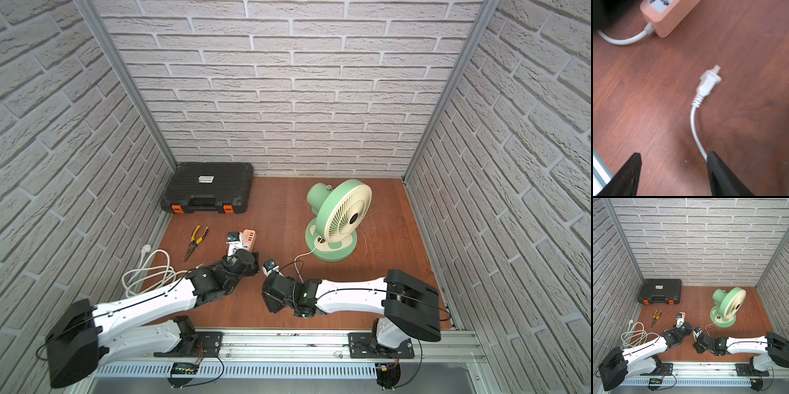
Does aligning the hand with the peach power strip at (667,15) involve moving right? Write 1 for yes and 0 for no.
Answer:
0
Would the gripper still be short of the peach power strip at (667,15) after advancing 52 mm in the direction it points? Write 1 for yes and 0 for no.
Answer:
1
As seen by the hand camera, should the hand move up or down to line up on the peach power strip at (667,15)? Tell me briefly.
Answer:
In the picture, up.
